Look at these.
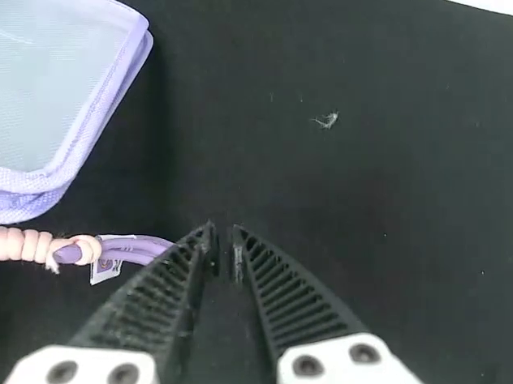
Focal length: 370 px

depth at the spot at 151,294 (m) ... 0.10
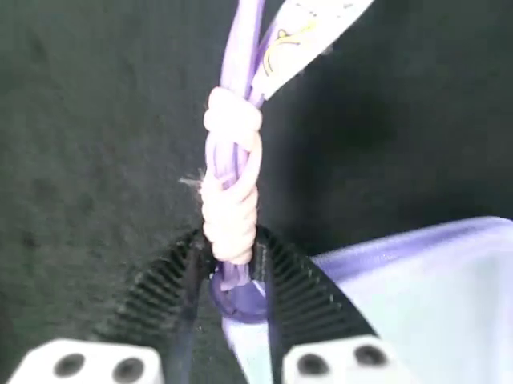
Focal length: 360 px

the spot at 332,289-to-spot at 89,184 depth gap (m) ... 0.05
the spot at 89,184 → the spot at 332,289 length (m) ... 0.11
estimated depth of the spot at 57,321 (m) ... 0.18
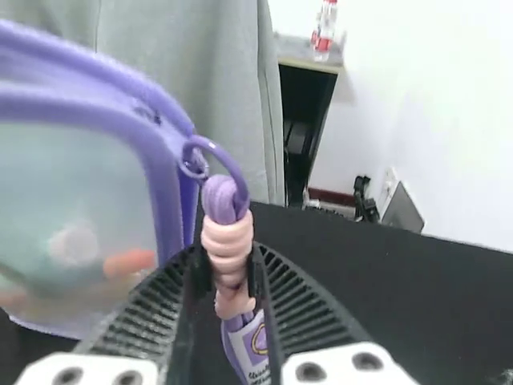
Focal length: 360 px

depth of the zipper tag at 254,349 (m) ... 0.14
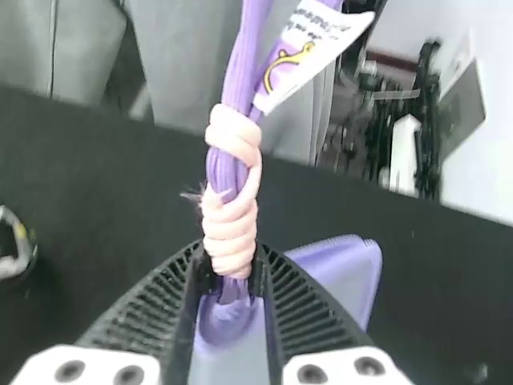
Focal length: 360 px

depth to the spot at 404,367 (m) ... 0.31
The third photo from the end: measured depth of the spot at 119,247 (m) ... 0.16
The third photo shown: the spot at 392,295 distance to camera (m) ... 0.30
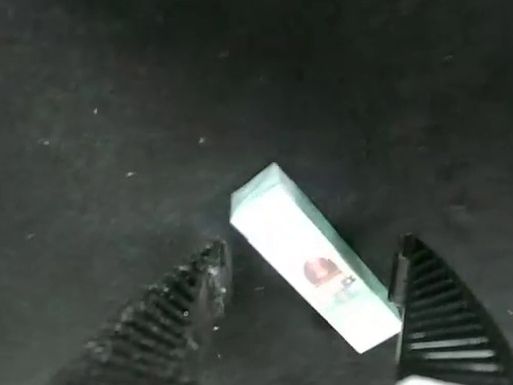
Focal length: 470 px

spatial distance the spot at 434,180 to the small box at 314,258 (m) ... 0.04
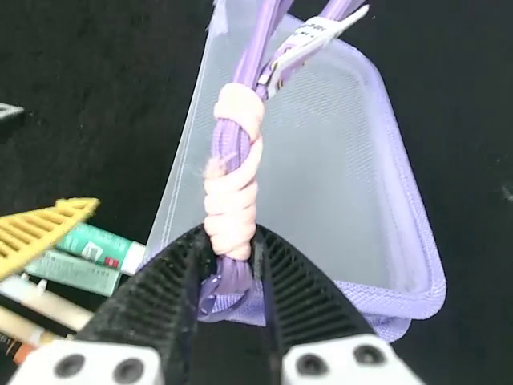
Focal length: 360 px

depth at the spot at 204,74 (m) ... 0.27
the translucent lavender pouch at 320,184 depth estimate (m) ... 0.26
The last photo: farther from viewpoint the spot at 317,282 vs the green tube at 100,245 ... green tube at 100,245
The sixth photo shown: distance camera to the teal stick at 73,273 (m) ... 0.24
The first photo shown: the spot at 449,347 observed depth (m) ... 0.30
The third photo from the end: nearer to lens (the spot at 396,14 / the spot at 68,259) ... spot at 68,259
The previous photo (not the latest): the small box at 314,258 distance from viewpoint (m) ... 0.13
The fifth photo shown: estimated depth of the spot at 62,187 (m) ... 0.14
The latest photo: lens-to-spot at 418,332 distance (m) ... 0.28
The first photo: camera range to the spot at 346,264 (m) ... 0.29
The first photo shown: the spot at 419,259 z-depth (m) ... 0.31
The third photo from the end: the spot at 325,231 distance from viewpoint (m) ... 0.37
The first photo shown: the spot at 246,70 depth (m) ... 0.31
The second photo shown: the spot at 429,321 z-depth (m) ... 0.15
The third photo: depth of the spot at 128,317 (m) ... 0.09
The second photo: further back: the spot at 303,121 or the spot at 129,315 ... spot at 303,121
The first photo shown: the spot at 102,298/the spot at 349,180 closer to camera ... spot at 102,298
